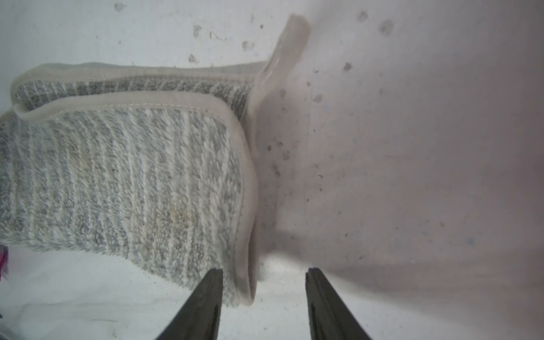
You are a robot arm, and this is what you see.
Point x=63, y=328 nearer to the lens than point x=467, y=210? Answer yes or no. No.
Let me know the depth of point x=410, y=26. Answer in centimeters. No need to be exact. 7 cm.
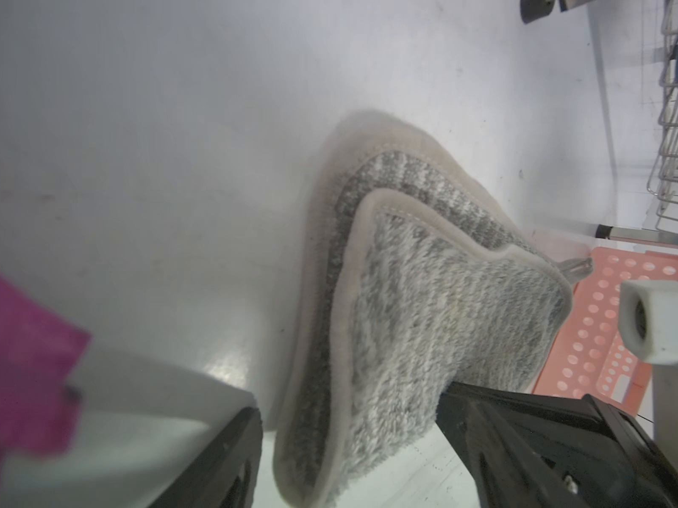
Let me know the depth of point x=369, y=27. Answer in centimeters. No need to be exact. 8 cm.
